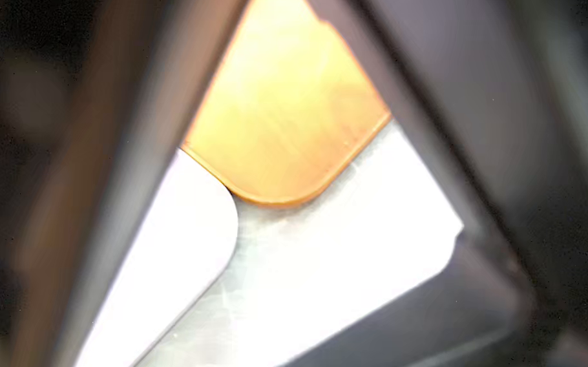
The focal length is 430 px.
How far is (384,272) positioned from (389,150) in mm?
72

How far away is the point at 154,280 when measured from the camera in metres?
0.214

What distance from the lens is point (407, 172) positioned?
243 mm

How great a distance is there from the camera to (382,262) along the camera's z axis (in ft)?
0.704

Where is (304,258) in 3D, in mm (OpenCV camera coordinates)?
(5, 36, 218)

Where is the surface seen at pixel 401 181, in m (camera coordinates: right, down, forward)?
(0.060, 0.000, 0.240)

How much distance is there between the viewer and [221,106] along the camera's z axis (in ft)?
0.891

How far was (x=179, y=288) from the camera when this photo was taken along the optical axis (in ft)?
0.691

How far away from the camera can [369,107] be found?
26.6 centimetres

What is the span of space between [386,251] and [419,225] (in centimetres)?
2.3

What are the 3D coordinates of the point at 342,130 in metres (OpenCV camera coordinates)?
(0.028, -0.027, 0.257)

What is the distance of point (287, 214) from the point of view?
23.2 centimetres

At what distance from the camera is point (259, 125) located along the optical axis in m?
0.263

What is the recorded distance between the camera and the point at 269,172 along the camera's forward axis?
0.244 m
